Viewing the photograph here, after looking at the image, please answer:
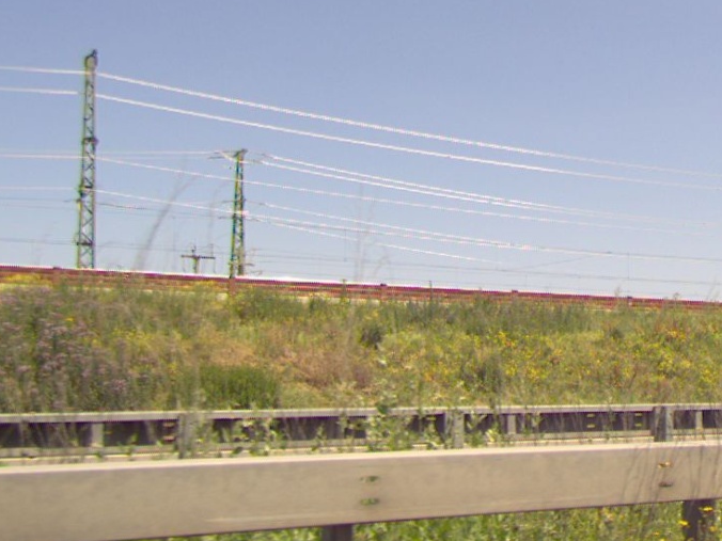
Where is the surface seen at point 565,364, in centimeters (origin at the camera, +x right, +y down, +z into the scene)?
(599, 265, 3033)

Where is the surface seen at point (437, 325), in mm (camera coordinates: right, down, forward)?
(2286, 1564, 31009)

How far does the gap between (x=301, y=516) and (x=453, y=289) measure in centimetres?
3467

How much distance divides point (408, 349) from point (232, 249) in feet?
141

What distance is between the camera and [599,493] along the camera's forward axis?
10.4 ft

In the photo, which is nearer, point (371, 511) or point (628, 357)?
point (371, 511)

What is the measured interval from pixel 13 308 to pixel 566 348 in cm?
1484

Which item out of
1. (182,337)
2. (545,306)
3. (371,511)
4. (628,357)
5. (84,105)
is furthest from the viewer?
(84,105)

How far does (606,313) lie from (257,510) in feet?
110

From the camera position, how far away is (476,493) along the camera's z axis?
3027 mm

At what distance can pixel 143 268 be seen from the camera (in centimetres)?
3396

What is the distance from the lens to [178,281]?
32.5 meters

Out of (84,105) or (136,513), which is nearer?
(136,513)

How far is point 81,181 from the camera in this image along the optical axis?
45.3 m

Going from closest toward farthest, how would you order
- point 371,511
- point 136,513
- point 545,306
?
point 136,513 → point 371,511 → point 545,306

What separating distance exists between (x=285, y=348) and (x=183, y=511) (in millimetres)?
25743

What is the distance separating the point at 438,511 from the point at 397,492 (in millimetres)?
130

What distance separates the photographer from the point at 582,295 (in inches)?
1529

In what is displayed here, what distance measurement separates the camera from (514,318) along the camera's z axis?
1252 inches

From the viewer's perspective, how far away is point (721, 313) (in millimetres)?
35365

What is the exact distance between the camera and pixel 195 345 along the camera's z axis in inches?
1088

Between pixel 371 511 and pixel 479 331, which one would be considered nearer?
pixel 371 511

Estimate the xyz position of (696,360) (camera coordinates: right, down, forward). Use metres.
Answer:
(10.41, 2.66, 31.46)
